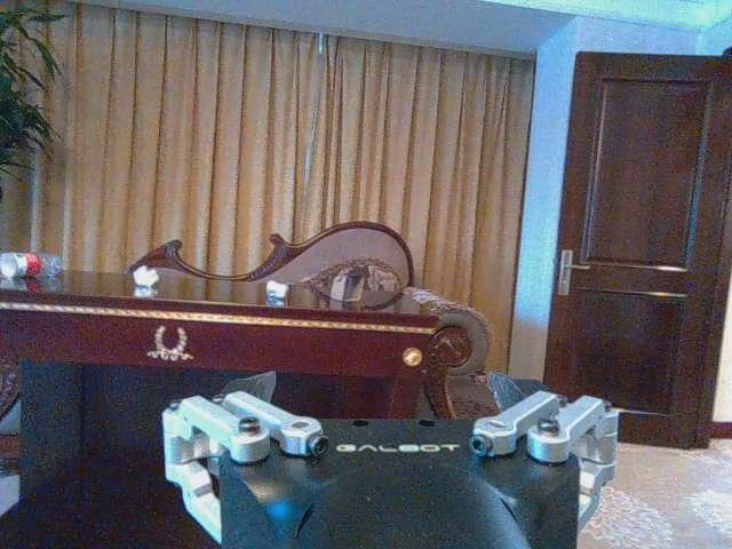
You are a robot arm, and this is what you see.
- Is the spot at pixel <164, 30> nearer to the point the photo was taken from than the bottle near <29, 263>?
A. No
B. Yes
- A
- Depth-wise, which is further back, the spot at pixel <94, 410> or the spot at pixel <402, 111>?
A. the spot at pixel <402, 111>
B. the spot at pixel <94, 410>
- A
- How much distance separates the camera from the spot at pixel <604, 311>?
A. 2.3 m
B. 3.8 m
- A
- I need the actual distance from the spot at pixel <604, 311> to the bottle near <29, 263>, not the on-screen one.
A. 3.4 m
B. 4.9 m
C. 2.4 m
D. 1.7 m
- C
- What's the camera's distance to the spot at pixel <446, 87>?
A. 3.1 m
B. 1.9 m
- A
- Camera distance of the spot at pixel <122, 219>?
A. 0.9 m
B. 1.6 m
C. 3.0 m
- C
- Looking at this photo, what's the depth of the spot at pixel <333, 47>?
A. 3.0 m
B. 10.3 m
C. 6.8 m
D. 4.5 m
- A
